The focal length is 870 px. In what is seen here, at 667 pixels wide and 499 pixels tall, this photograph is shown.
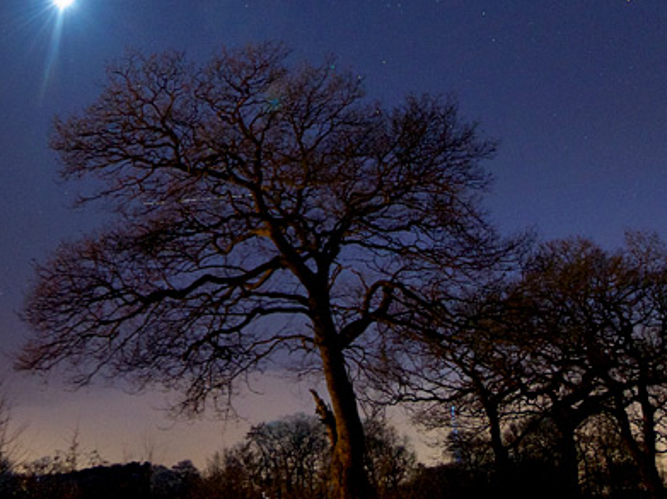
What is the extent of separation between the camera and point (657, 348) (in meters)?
23.0

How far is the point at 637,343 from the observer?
22239mm

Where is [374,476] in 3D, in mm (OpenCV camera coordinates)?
(674, 4324, 16752)

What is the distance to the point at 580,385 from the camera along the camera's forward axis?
66.9ft

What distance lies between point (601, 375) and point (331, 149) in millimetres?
10084

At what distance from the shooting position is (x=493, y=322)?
1236 cm

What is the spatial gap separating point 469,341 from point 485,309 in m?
0.57

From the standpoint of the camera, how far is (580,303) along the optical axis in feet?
64.9

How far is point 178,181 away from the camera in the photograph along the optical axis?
42.3 feet

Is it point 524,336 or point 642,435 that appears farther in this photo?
point 642,435

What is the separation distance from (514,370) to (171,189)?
5741mm

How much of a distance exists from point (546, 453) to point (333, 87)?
60.9 feet

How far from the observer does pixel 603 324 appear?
20.7 metres

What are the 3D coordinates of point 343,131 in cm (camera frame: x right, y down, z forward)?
(6, -171, 1295)

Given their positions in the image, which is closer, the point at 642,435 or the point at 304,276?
the point at 304,276

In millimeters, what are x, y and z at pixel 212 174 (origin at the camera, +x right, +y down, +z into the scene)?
(-1876, -1127, 12967)

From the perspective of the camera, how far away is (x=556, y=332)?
1250cm

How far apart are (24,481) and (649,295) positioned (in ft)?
54.9

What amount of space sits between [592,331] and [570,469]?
16.0 ft

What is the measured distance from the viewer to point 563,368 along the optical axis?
17.0 metres
